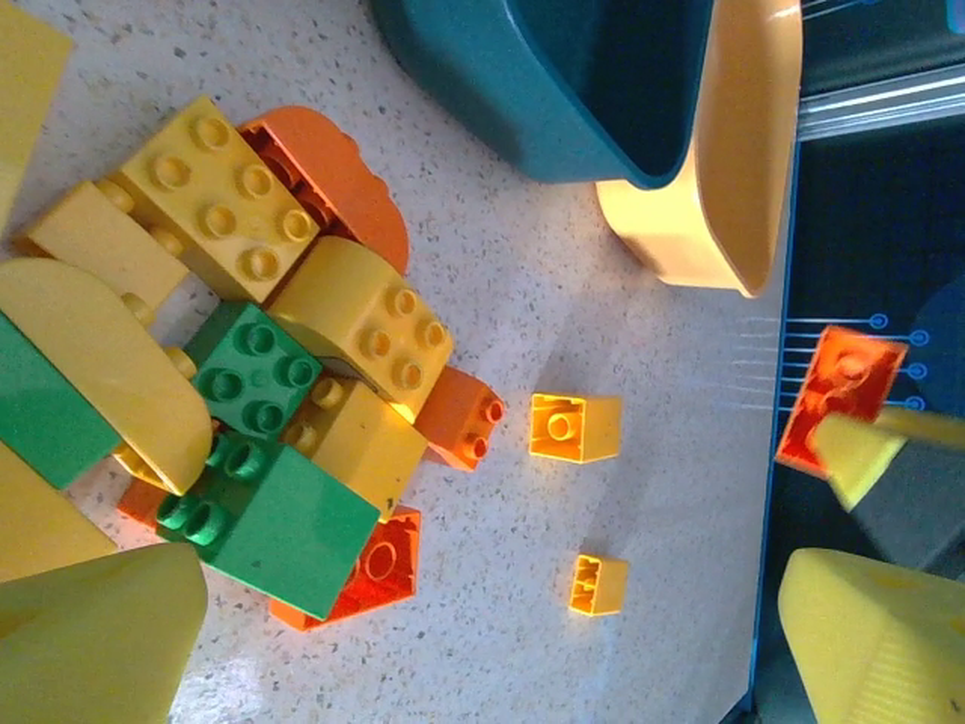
Prompt: Would pulling the green lego at (257, 376) toward the orange-red lego at (852, 370) mean dragging it to the right in the image?
Response: yes

Prompt: What sign is the green brick at (266, 516)'s horizontal offset from centre if leftward counts as positive, positive or negative?
Response: positive

Prompt: If this scene were split into depth-ordered layers for compositing, would the layer for the green lego at (257, 376) sit above the layer for the orange-red lego at (852, 370)?
Response: yes

Prompt: Moving the green brick at (266, 516) away from the photo's centre by pulling: which side is the puller on, right or left?
Response: left

Prompt: With the origin at the orange-red lego at (852, 370) and x increasing to the left in the image, is the green lego at (257, 376)'s x coordinate negative or positive?
Response: positive

